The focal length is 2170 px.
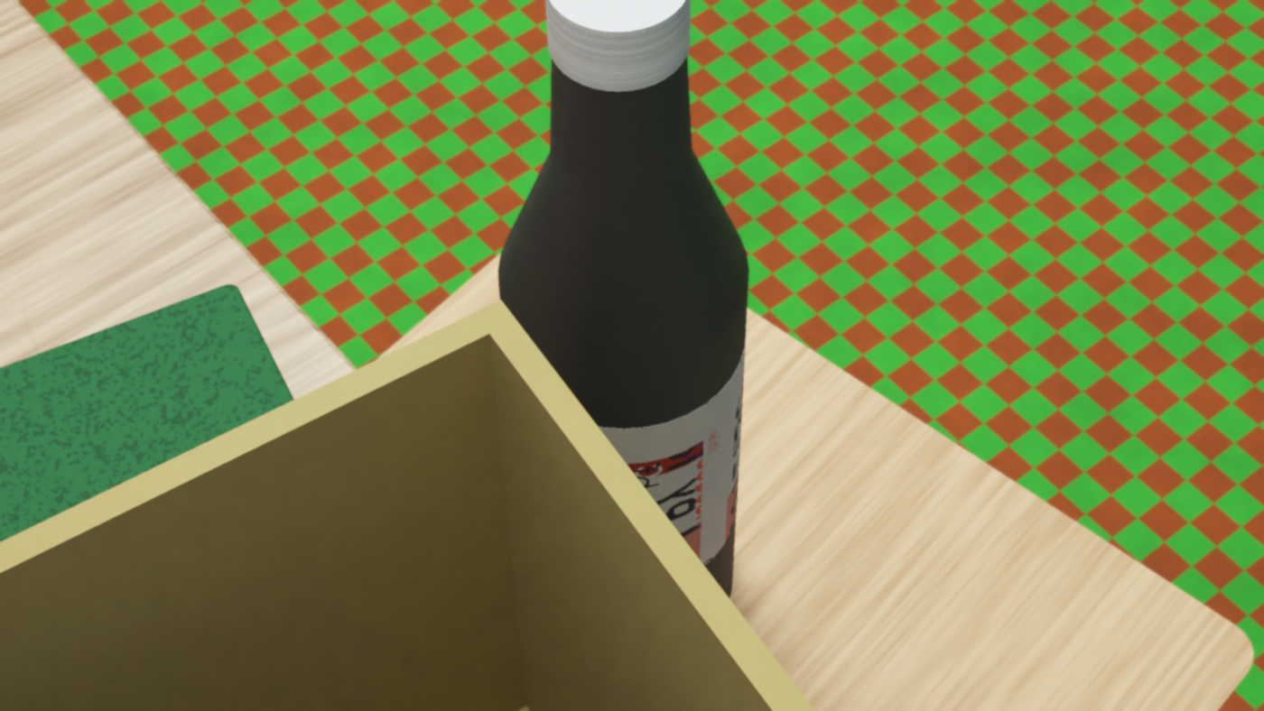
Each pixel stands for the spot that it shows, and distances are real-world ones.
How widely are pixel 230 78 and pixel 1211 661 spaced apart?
4.218ft

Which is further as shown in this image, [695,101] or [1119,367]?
[695,101]

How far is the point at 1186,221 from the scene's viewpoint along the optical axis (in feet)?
5.430

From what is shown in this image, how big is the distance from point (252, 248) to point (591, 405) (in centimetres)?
117.3

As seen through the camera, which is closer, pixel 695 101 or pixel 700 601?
pixel 700 601

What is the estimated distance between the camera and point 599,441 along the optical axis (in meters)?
0.448

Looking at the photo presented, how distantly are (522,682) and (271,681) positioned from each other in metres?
0.092

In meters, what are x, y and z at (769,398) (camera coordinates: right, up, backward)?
(0.042, -0.013, -0.665)

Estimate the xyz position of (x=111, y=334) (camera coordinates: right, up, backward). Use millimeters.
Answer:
(-152, 6, -632)

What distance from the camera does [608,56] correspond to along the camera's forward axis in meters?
0.440

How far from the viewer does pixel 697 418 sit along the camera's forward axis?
52.4cm

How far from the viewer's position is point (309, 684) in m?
0.526

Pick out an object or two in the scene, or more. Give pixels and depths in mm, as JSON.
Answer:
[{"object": "bottle", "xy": [637, 264], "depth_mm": 484}]

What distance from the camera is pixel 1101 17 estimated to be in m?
1.791

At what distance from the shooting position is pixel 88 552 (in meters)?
0.441

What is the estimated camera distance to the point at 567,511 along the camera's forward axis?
474 mm

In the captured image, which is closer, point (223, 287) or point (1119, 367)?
point (223, 287)

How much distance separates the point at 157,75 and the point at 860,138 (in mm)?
570
